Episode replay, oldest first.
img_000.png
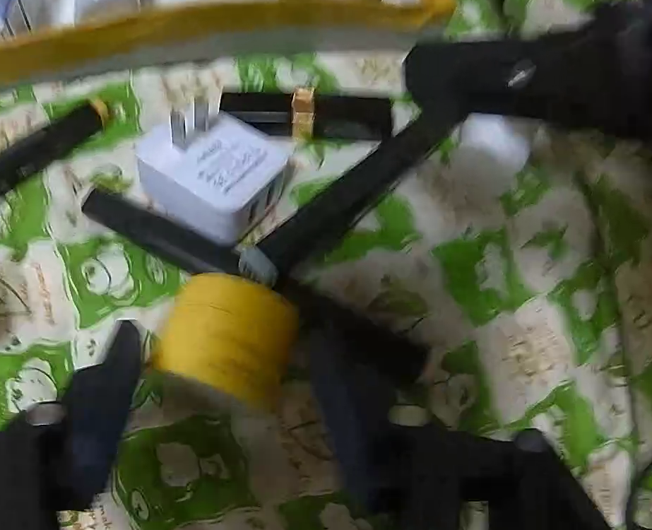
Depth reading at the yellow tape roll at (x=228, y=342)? 0.113 m.
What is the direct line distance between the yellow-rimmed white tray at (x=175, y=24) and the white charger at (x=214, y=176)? 0.077 m.
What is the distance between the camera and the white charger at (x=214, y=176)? 0.145 m.
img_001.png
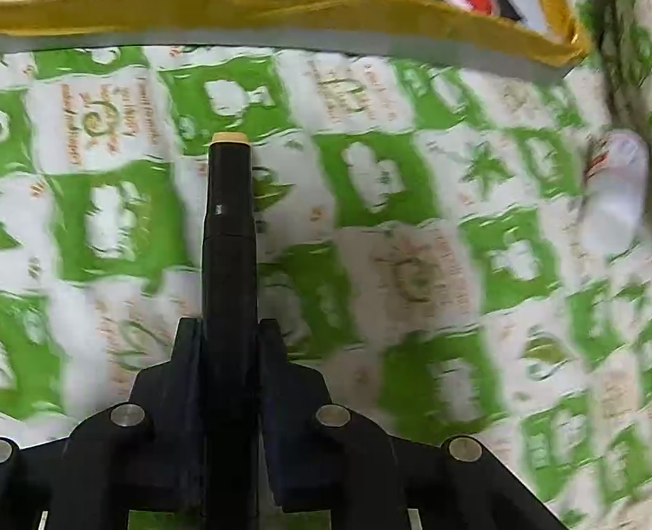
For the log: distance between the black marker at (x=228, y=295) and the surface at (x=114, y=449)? 0.053 m.
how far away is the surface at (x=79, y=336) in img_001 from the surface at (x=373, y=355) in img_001 0.089 m.
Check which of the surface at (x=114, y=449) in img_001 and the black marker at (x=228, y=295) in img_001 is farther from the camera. The black marker at (x=228, y=295) in img_001.
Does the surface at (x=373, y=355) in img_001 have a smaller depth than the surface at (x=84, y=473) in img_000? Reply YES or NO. NO.
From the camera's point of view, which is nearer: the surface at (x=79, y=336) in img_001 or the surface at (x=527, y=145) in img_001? The surface at (x=79, y=336) in img_001.
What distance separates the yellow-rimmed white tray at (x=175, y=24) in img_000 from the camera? 0.157 m.
